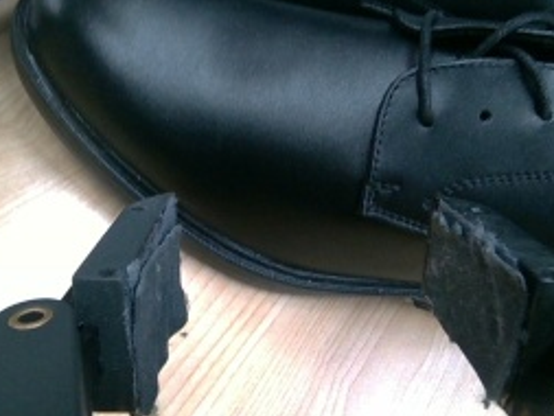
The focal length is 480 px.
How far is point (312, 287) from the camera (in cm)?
19.3
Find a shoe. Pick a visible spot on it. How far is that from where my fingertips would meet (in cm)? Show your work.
Where the fingertips would meet: at (298, 232), depth ≈ 11.2 cm
Shoe: at (316, 119), depth ≈ 15.5 cm
Forward = object depth − fingertip depth = 15.5 − 11.2 = 4.3 cm
Right of the fingertips ≈ 1.0 cm
Down from the fingertips ≈ -3.6 cm
Total distance = √(forward² + right² + down²) = √(4.3² + 1.0² + (-3.6)²) = 5.7 cm
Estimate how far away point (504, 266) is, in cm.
7.9
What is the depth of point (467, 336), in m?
0.091
